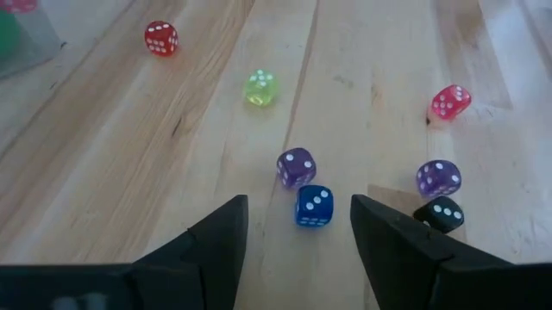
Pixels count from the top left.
Guess how far the blue die @ (x=314, y=207) is from the lens.

11.0cm

For this image, determine the depth of pixel (x=400, y=181).

13.5cm

Does the camera see the purple die @ (x=296, y=167) from a shorter distance than pixel (x=389, y=238)? Write 1 for yes and 0 for no.

0

Camera distance of pixel (x=89, y=239)?

10.8cm

